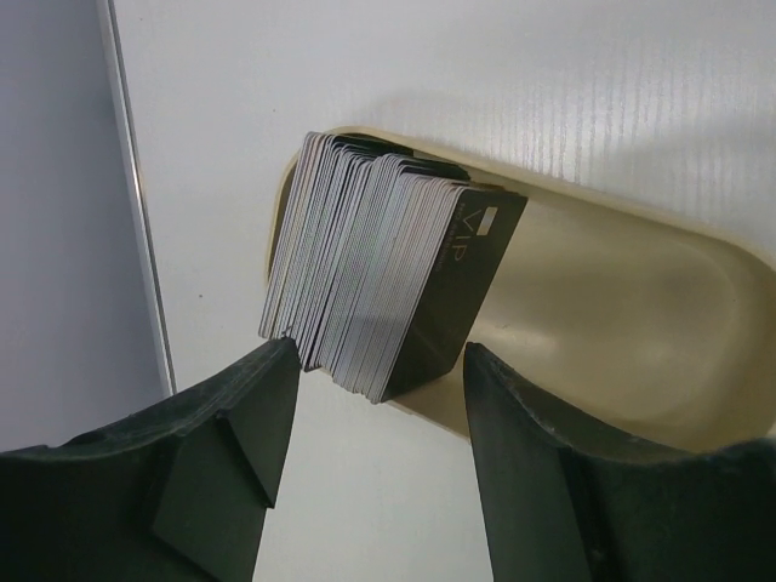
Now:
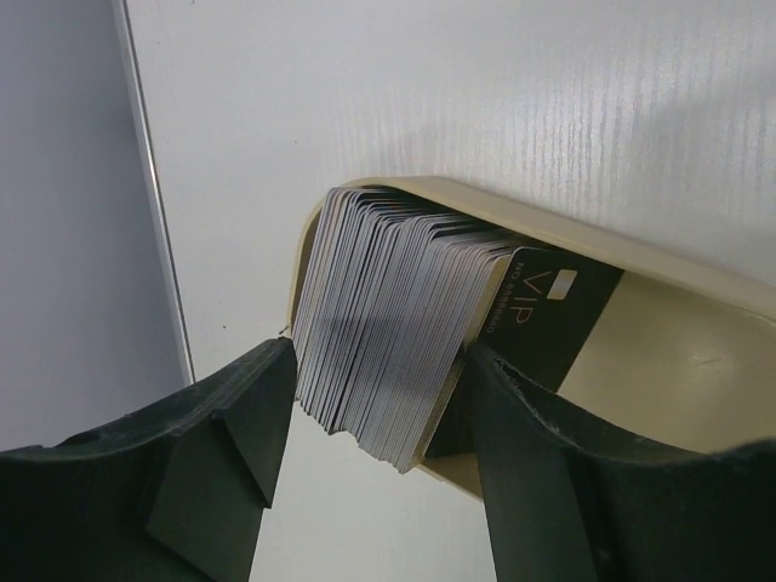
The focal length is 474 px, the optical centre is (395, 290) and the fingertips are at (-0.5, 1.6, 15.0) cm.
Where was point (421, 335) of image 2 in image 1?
[391, 264]
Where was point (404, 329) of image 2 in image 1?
[375, 260]
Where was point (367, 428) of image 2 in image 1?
[341, 363]
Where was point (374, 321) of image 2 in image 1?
[347, 255]
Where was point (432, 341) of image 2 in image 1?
[401, 269]
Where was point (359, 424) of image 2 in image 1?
[333, 360]
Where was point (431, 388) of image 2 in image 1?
[399, 317]
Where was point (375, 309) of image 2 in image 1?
[349, 243]
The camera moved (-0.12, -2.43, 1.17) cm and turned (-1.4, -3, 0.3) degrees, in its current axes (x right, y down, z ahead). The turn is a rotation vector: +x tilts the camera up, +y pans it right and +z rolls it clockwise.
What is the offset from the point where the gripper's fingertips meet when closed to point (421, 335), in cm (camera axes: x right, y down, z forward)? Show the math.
In image 1: (391, 264)
Lens distortion: small
With the camera's turn undone = (391, 264) rotated by (1.4, 3, -0.3) degrees = (416, 252)
Disparity in y = 252 - 335 = -83 px
Pixels from centre = 252 - 290 = -38 px
Depth = (focal length · move down - pixels from centre · move ahead) / disparity = (474 · (-2.43) - (-38) · 1.17) / (-83) = (-1151.82 - (-44.46)) / (-83) = -1107.36 / (-83) = 13.3 cm
Right of the camera = (x - centre x) · depth / focal length = (421 - 395) · 13.3 / 474 = 0.7 cm
Down from the camera = (y - centre y) · depth / focal length = (335 - 290) · 13.3 / 474 = 1.3 cm
Offset = (right, down, depth) - fingertips = (0.7, 1.3, 13.3) - (-0.5, 1.6, 15.0) = (1.2, -0.3, -1.7) cm
Is that point where the fingertips would close? maybe
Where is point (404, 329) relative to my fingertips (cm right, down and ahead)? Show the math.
In image 1: (375, 260)
Lens distortion: small
With the camera's turn undone = (375, 260) rotated by (1.4, 3, -0.3) degrees = (400, 248)
Disparity in y = 248 - 329 = -81 px
Pixels from centre = 248 - 290 = -42 px
Depth = (focal length · move down - pixels from centre · move ahead) / disparity = (474 · (-2.43) - (-42) · 1.17) / (-81) = (-1151.82 - (-49.14)) / (-81) = -1102.68 / (-81) = 13.6 cm
Right of the camera = (x - centre x) · depth / focal length = (404 - 395) · 13.6 / 474 = 0.3 cm
Down from the camera = (y - centre y) · depth / focal length = (329 - 290) · 13.6 / 474 = 1.1 cm
Offset = (right, down, depth) - fingertips = (0.3, 1.1, 13.6) - (-0.5, 1.6, 15.0) = (0.8, -0.5, -1.4) cm
Is that point where the fingertips would close? maybe
